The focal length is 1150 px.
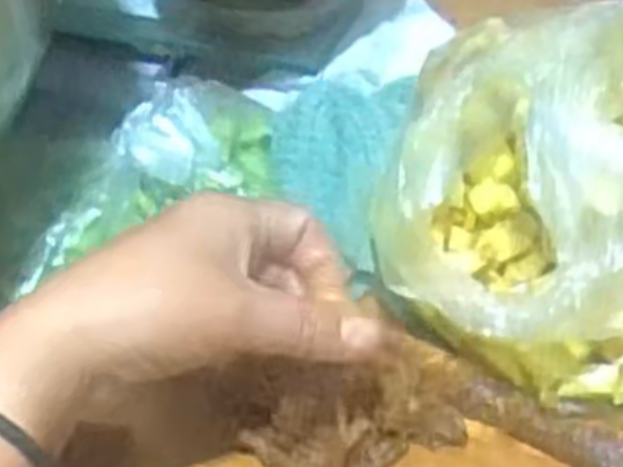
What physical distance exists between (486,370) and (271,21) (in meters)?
0.228

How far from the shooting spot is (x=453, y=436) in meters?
0.432

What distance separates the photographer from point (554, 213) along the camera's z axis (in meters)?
0.417

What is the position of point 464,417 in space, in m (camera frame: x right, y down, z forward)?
(0.059, 0.071, 0.446)

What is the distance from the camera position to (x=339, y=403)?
1.319ft

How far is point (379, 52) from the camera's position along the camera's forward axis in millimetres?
592

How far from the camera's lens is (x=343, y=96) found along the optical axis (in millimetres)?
532

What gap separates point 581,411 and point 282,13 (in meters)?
0.256

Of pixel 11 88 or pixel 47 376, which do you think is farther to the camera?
pixel 11 88

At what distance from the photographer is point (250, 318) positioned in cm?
35.4

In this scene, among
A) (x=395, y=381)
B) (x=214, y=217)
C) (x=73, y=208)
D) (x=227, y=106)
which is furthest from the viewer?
(x=227, y=106)

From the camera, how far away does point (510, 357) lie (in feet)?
1.447

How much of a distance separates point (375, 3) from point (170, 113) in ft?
0.545

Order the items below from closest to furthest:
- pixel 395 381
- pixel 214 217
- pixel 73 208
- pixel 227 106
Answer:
pixel 214 217 → pixel 395 381 → pixel 73 208 → pixel 227 106

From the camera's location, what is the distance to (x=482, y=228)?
0.499 meters

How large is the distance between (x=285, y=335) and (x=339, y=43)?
0.274 m

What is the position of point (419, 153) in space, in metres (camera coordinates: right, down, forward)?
(0.042, -0.031, 0.453)

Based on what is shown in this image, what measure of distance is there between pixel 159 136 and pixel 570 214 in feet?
0.569

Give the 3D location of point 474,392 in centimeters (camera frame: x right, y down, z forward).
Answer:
(6.2, 6.0, 44.0)

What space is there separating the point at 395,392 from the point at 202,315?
0.328ft

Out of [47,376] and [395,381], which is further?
[395,381]

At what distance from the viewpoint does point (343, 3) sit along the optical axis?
61.1 cm
